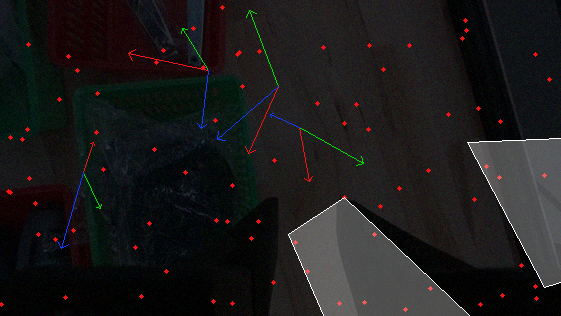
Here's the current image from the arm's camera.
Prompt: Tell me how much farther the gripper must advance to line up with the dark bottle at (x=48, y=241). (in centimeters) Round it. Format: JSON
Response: {"value_cm": 8}

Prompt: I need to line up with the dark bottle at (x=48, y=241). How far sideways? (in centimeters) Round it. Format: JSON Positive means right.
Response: {"right_cm": -18}

